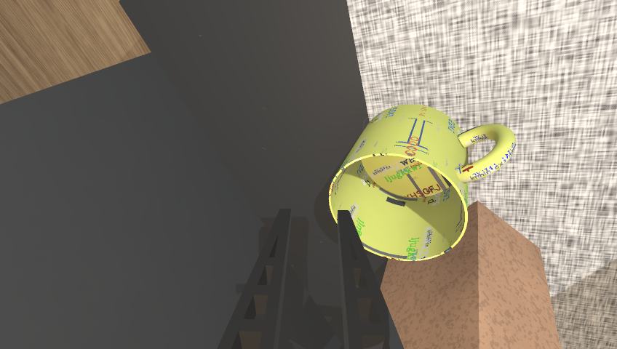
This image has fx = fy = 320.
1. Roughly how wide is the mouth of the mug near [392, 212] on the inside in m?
Approx. 0.081 metres.
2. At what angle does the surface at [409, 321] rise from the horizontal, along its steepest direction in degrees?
Approx. 90°.
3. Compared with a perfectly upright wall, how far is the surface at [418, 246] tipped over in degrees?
Approx. 0°.
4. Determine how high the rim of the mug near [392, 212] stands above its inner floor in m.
Approx. 0.069 metres.
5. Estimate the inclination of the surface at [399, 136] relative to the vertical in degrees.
Approx. 1°.
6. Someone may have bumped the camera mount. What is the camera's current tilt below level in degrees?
Approx. 48°.
